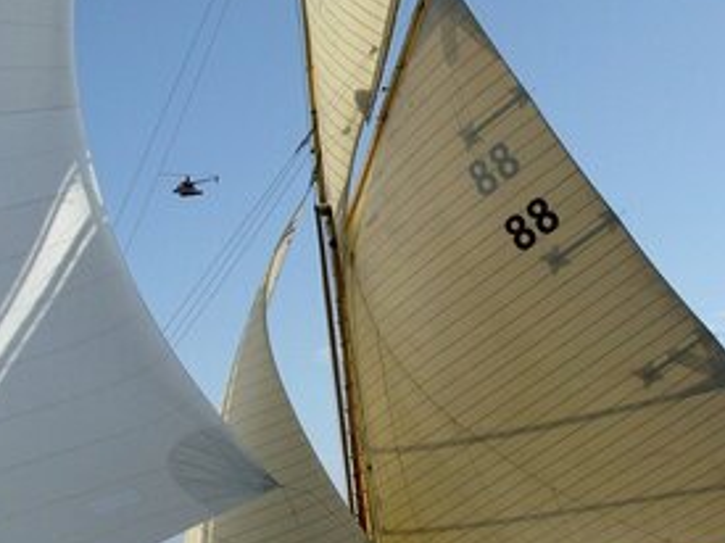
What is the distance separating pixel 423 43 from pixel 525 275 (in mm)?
5011

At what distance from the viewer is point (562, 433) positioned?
21915mm

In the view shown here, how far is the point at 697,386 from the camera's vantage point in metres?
21.4

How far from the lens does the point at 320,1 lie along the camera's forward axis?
986 inches

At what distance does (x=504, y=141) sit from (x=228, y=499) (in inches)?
362

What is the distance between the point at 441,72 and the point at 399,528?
9.14 meters

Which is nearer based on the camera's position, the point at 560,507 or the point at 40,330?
the point at 40,330

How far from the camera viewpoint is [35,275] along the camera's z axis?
1689 cm

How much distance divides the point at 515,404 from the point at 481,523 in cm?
257

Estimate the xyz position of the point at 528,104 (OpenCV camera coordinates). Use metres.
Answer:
(3.15, -3.17, 22.28)

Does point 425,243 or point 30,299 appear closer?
point 30,299

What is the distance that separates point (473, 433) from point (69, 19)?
1056cm

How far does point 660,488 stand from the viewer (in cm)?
2166

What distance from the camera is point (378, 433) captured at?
78.2ft

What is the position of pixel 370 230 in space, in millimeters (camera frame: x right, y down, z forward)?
(162, -812, 23446)

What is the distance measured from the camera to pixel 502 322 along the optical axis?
22072 millimetres

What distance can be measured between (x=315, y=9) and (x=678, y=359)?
1059cm

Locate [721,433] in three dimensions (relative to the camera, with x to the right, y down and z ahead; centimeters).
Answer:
(656, 296, 2134)

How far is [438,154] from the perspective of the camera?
22.6 m

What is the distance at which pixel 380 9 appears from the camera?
2403 cm
